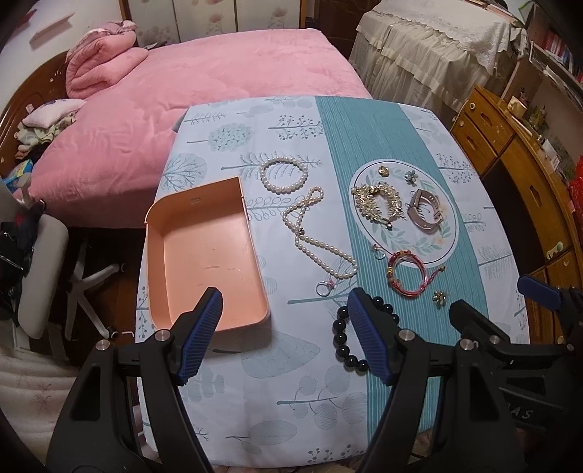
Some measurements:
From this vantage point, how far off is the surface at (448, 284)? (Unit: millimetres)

254 mm.

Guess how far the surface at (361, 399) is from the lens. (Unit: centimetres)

19.0 cm.

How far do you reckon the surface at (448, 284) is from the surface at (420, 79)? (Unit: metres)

1.261 m.

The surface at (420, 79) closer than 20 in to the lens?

No.

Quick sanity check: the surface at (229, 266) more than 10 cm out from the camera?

Yes.

